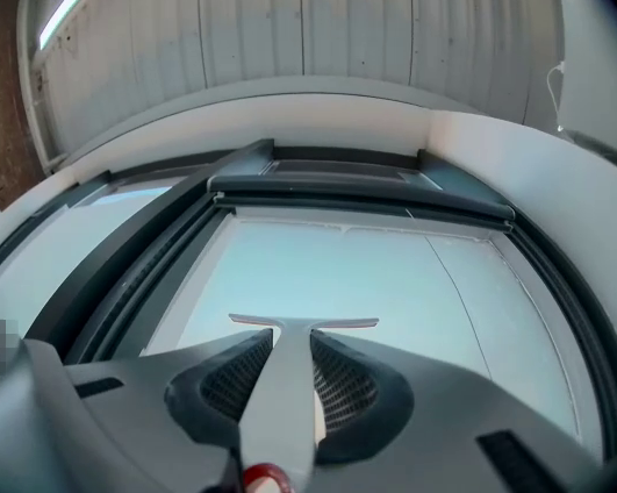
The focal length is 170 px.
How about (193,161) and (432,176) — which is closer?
(432,176)

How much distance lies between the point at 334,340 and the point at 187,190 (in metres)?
0.396

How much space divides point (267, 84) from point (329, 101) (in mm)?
408

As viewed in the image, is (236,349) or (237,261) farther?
(237,261)

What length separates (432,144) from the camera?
81.4cm

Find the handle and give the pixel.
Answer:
(288, 391)

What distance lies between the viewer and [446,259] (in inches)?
13.70

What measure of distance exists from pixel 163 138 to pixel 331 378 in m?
1.588

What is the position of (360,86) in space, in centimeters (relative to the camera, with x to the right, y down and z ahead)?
(32.7, -93.7, 81.7)

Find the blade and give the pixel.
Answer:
(303, 323)

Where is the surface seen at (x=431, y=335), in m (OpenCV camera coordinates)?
(0.187, 0.133, 0.223)

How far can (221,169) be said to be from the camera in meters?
0.440

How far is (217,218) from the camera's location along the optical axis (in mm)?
374

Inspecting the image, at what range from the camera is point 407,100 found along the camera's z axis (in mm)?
826

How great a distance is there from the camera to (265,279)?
301 millimetres

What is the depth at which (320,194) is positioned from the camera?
0.363 meters

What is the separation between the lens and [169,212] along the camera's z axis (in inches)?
10.56

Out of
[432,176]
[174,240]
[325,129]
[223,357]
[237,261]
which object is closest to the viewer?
[223,357]

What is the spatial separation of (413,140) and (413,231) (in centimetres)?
80.4
